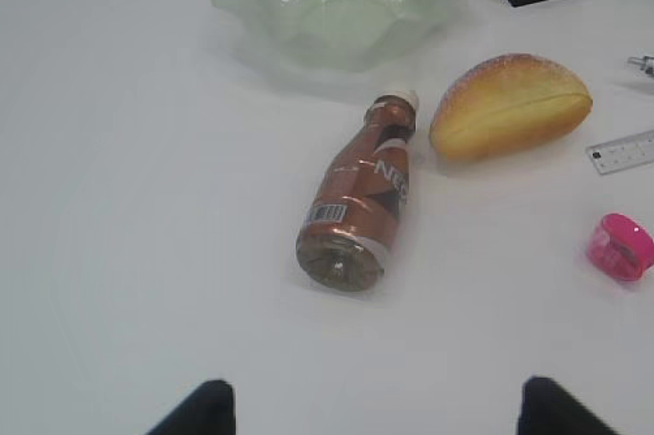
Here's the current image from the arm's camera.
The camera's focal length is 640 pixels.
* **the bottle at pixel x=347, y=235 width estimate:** 5.4 centimeters.
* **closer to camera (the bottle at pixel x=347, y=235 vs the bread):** The bottle.
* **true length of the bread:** 10.8 centimeters.
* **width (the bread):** 6.5 centimeters.
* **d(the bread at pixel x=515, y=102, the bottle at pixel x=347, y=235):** 16.0 centimeters.
